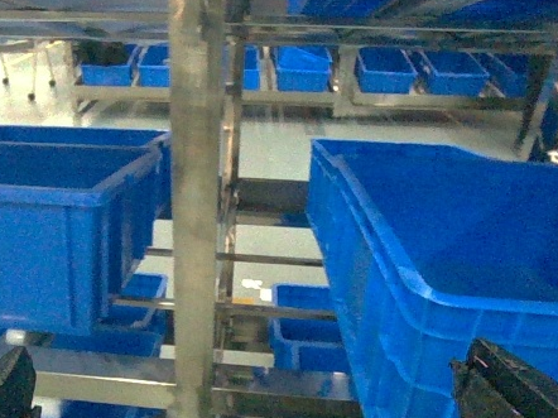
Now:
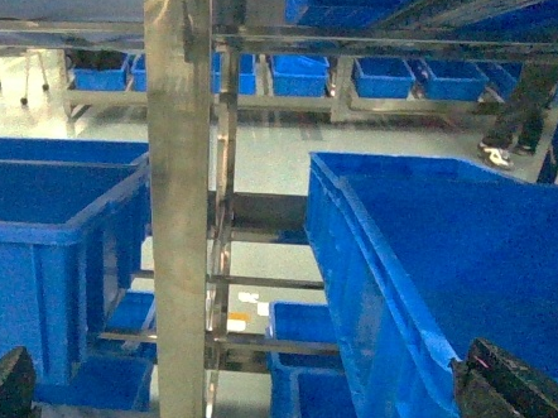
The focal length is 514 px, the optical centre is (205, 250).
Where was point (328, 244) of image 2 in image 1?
[326, 220]
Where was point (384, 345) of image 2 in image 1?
[372, 293]
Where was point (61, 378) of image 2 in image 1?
[85, 328]
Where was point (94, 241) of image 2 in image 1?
[115, 207]
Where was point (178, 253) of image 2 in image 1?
[193, 205]
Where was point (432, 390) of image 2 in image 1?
[406, 315]
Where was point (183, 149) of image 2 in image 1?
[199, 114]
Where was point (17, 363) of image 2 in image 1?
on the gripper
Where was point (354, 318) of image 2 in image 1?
[347, 279]
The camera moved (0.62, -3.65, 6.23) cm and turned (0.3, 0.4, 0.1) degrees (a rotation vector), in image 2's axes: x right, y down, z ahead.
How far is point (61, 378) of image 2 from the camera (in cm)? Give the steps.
Same point in image 1: (85, 328)
Lens distortion: small
With the camera's turn undone = (85, 328) rotated by (-0.3, -0.4, -0.1) degrees = (81, 331)
Parallax in y = 331 - 378 = -47 px
Pixels from centre = 331 - 250 = 81 px
Depth = (focal length * move down - pixels from centre * move ahead) / parallax = (514 * (-3.65) - 81 * 6.23) / (-47) = (-1876.1 - 504.63) / (-47) = -2380.73 / (-47) = 50.7 cm
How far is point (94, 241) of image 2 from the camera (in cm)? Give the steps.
Same point in image 1: (115, 207)
Lens distortion: small
With the camera's turn undone = (115, 207) rotated by (-0.3, -0.4, -0.1) degrees = (111, 210)
Parallax in y = 210 - 241 = -31 px
Pixels from centre = 210 - 250 = -40 px
Depth = (focal length * move down - pixels from centre * move ahead) / parallax = (514 * (-3.65) - (-40) * 6.23) / (-31) = (-1876.1 - (-249.2)) / (-31) = -1626.9 / (-31) = 52.5 cm
